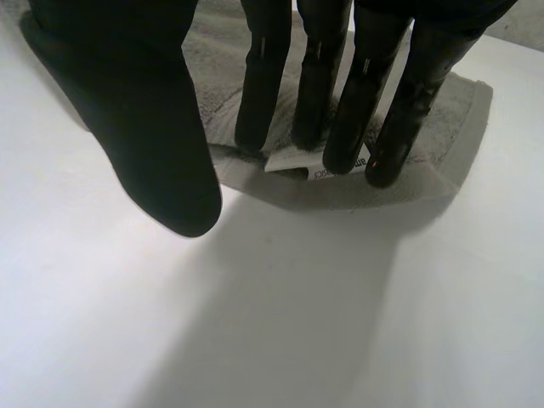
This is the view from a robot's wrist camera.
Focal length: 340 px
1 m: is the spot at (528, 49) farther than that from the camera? nope
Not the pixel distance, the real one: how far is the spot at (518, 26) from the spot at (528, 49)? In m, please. Approximately 0.042 m.
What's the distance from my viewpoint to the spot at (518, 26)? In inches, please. Somewhere near 21.0 in.
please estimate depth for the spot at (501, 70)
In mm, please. The camera is 463 mm from the spot at (501, 70).
